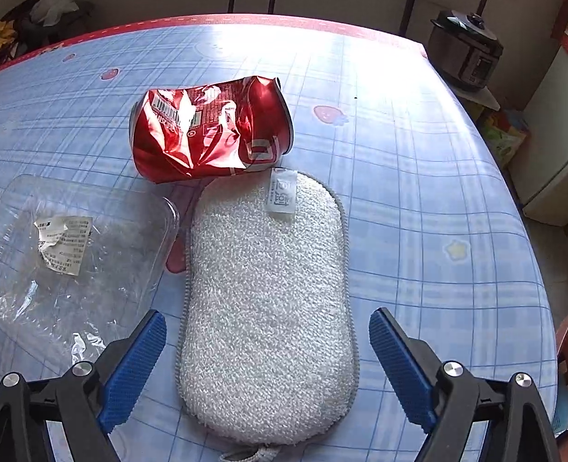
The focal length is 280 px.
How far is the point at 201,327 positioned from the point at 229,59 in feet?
0.896

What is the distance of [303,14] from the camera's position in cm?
93.9

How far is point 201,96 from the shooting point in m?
0.175

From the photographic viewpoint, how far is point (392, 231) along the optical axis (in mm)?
174

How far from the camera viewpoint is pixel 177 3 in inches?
33.15

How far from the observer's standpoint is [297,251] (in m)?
0.141

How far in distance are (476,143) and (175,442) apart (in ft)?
1.029

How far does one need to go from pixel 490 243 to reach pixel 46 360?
30.3cm

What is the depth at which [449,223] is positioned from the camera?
170 mm

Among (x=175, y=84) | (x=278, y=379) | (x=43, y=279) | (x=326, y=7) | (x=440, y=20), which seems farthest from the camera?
(x=326, y=7)

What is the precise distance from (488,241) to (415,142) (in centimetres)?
10.3

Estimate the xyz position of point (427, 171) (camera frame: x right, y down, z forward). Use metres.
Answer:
(0.112, -0.046, 0.195)

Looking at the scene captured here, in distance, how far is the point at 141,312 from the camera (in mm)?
144

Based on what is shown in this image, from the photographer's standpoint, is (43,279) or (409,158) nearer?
(43,279)

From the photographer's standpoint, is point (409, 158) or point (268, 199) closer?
point (268, 199)

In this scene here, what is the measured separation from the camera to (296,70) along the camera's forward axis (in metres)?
0.254

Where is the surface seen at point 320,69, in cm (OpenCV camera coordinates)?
(4.0, -16.7, 25.7)

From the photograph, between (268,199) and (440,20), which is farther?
(440,20)

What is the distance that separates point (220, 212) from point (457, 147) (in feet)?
0.653

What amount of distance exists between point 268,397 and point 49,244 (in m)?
0.169

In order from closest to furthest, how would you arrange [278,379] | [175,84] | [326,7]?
1. [278,379]
2. [175,84]
3. [326,7]

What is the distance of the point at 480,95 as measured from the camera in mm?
800

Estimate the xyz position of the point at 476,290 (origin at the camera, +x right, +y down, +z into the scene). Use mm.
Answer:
(119, 36, 141)
